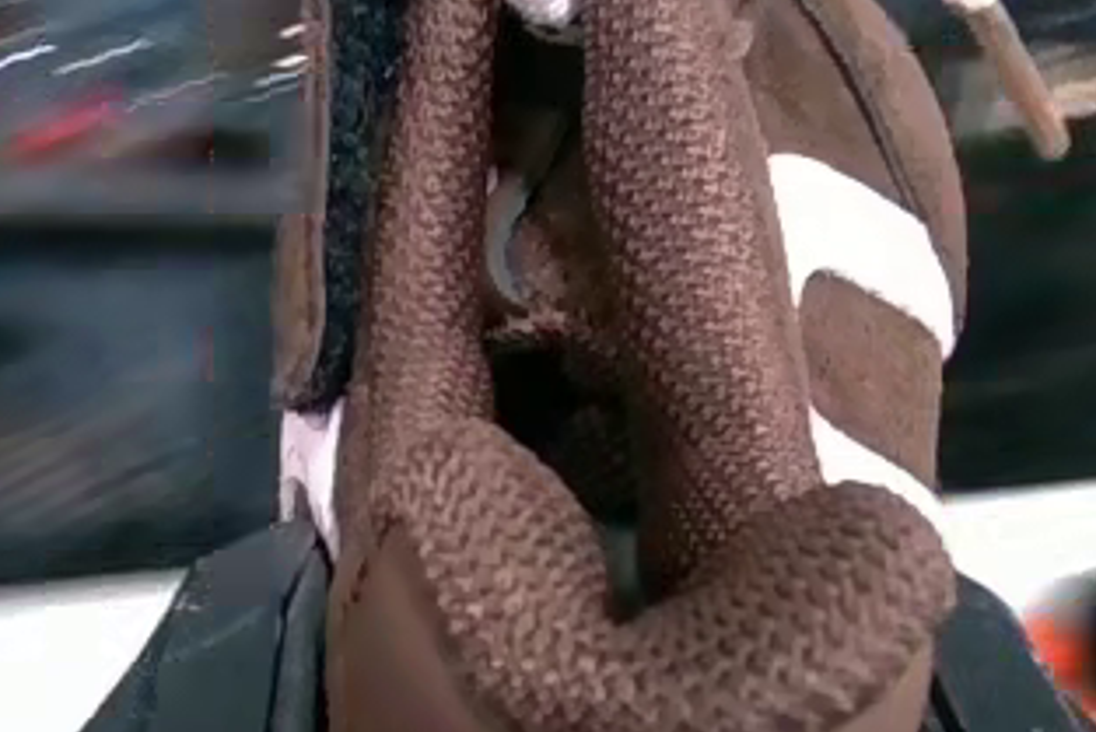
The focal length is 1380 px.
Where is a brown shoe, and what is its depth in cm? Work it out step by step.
Pixel: (653, 316)
Edges: (337, 569), (950, 569)
Size in pixels = 950 - 337 = 613 px
Actual size ≈ 3.0 cm
Distance from the camera = focal length · actual size / size in pixels = 1380 · 3.0 / 613 = 6.8 cm
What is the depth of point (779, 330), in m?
0.07
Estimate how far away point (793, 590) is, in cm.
6.2
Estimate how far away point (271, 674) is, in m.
0.07
